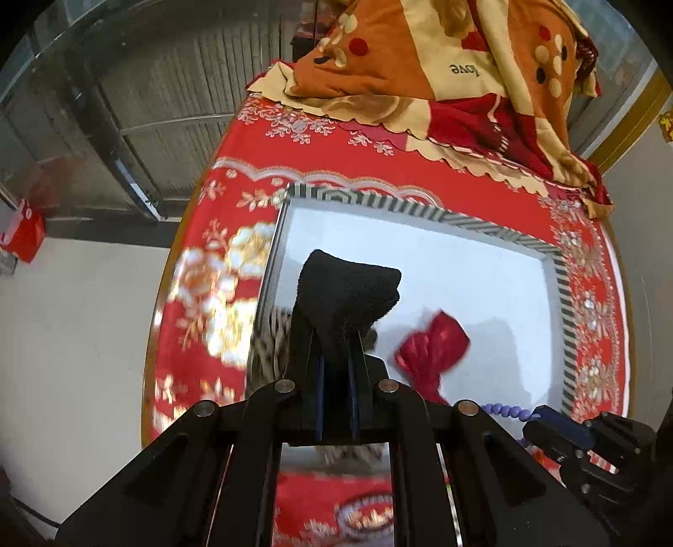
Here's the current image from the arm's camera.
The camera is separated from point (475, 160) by 30.4 cm.
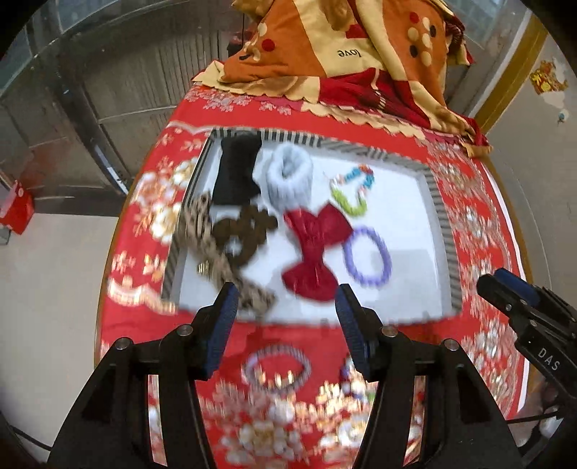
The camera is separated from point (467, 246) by 28.1 cm.
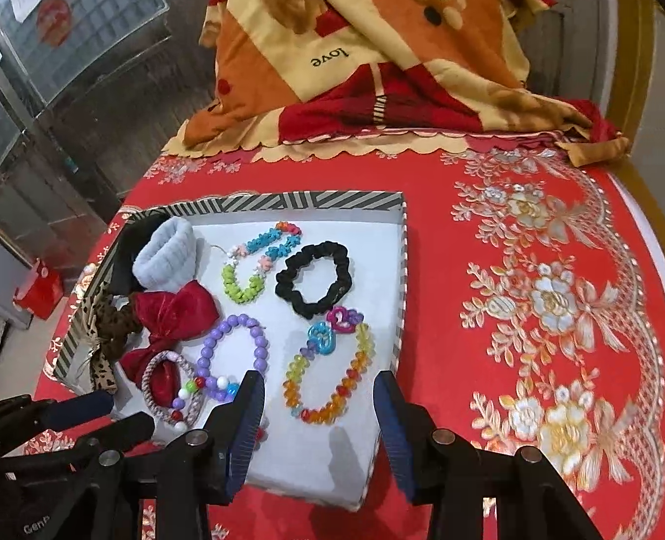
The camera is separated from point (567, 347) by 17.6 cm.
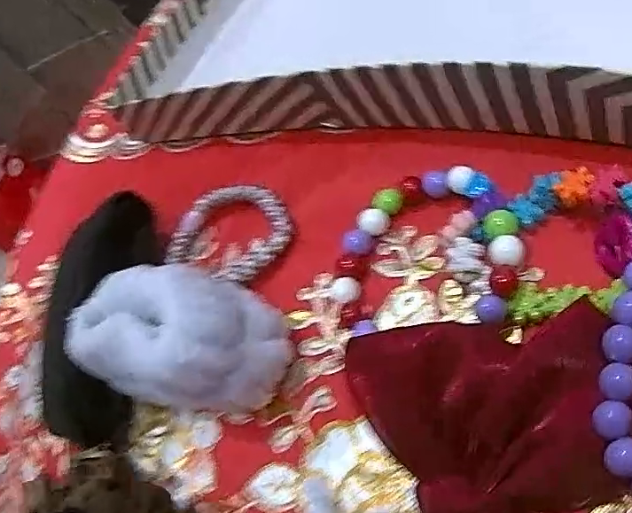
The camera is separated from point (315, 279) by 19.6 cm.
